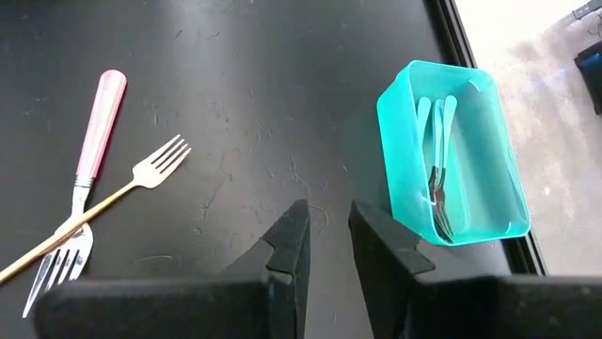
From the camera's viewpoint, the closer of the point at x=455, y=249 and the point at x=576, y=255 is the point at x=455, y=249.
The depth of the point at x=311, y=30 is 37 centimeters.
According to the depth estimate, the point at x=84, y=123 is 25 centimeters from the camera.
